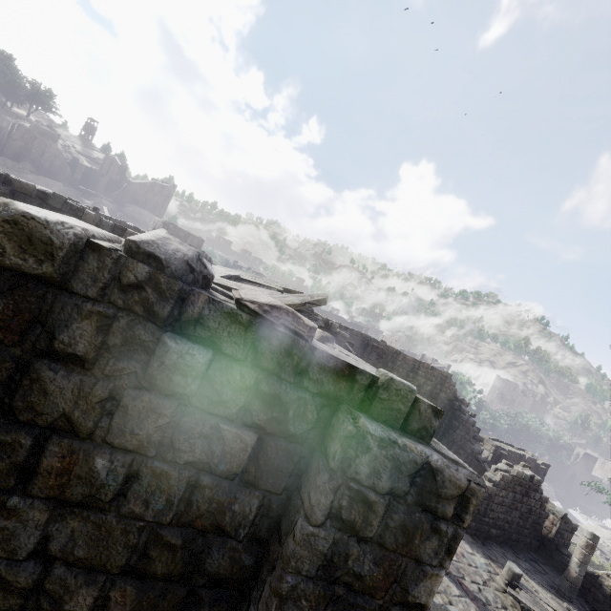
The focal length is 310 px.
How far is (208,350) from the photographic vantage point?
82.7 inches

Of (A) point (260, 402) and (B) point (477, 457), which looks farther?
(B) point (477, 457)

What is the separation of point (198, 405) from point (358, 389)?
47.7 inches

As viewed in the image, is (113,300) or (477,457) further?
(477,457)

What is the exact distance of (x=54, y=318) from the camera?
73.8 inches

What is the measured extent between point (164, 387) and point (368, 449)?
1.45 metres

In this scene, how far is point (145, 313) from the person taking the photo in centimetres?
199

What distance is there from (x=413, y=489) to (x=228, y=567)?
1530 mm

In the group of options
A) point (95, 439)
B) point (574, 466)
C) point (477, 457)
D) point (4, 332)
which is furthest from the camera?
point (574, 466)

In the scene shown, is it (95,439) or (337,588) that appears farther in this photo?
(337,588)

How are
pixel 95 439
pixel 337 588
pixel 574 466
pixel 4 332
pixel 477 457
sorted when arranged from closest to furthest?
pixel 4 332 < pixel 95 439 < pixel 337 588 < pixel 477 457 < pixel 574 466

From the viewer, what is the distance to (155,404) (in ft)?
6.78

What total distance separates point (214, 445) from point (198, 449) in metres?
0.11

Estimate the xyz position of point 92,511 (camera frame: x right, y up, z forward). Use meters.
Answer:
(-1.44, -1.39, 2.06)

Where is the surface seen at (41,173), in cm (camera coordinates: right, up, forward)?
(-5176, 2593, 5991)

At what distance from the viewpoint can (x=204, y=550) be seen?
2273 millimetres

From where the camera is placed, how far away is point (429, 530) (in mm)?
2287

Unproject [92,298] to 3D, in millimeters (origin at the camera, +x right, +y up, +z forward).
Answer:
(-1331, 45, 1905)

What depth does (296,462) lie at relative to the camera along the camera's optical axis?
7.78ft

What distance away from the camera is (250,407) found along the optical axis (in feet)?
7.32

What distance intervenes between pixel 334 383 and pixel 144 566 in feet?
6.17

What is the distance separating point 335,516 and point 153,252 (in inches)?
85.4

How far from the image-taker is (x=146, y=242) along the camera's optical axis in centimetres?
202
